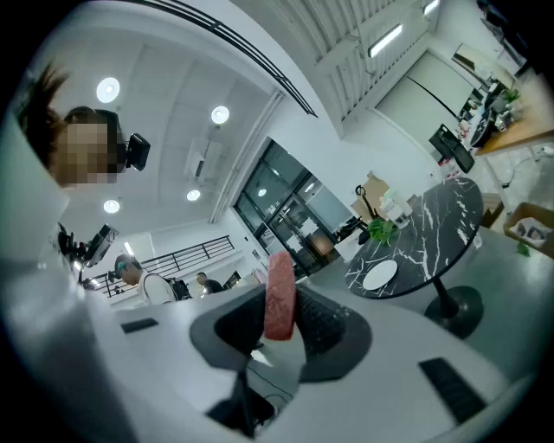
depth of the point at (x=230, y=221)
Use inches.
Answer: It's about 222.3 in away.
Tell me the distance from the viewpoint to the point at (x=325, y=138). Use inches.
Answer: Roughly 123.7 in from the viewpoint.
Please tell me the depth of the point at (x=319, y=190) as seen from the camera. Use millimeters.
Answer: About 3867 mm from the camera.
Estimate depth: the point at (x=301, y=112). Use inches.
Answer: Roughly 128.8 in.
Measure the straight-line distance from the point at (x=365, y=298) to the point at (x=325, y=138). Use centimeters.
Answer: Around 383.0 cm, point to point.
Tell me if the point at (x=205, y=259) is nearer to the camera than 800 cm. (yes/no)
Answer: Yes.
